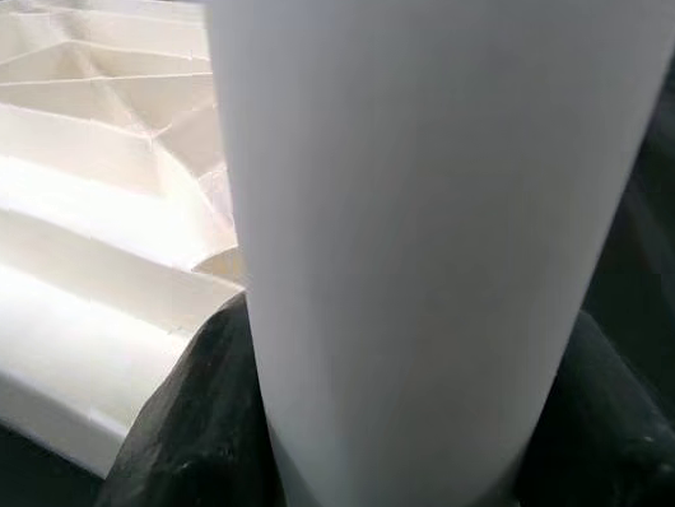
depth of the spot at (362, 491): 5.9 centimetres
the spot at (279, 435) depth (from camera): 6.2 centimetres
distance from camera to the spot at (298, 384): 5.7 centimetres
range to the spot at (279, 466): 6.4 centimetres
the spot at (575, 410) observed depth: 5.7 centimetres
